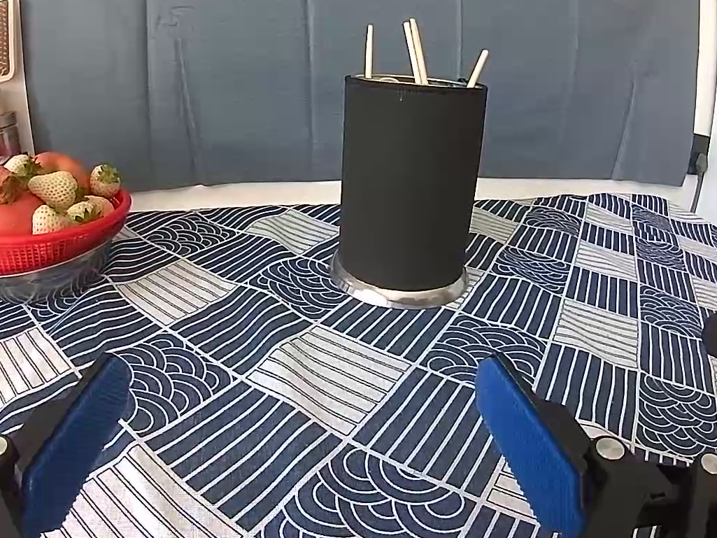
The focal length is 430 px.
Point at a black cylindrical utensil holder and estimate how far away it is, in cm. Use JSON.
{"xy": [406, 182], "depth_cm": 28.2}
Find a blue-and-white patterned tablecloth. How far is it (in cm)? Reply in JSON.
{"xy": [273, 410], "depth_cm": 22.0}
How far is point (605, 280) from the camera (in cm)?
33.6
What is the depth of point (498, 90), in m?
0.533
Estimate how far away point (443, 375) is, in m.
0.243
